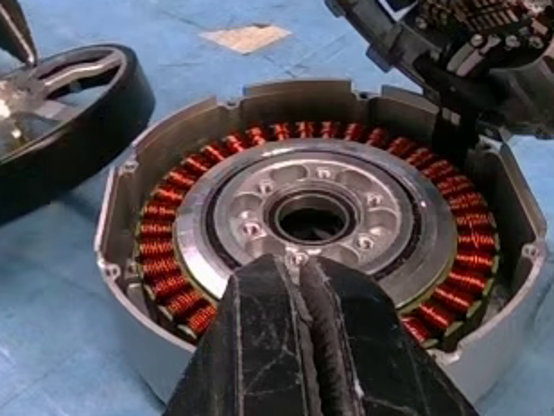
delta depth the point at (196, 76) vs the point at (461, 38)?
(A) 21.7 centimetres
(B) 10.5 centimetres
B
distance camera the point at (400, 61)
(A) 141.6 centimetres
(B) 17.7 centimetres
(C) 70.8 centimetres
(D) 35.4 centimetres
B
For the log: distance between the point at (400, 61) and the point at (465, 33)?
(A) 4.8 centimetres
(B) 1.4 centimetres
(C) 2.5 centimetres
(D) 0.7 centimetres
C
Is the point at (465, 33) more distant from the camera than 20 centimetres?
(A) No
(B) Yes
A
